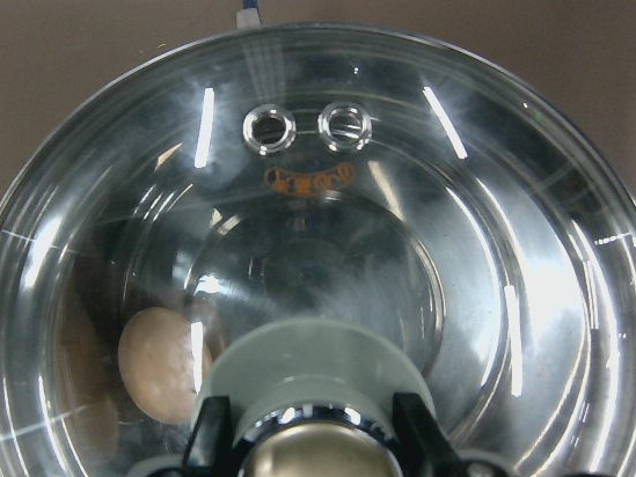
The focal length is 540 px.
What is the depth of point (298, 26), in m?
0.184
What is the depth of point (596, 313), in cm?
19.0
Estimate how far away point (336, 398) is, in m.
0.133
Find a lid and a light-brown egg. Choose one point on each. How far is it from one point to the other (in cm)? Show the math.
Lid: at (246, 178), depth ≈ 21.7 cm
Light-brown egg: at (163, 350), depth ≈ 22.5 cm
Offset in the image plane ≈ 7.9 cm
Depth offset = 22.5 − 21.7 = 0.8 cm
Straight-line distance = √(offset in the image plane² + depth offset²) = √(7.9² + 0.8²) = 7.9 cm
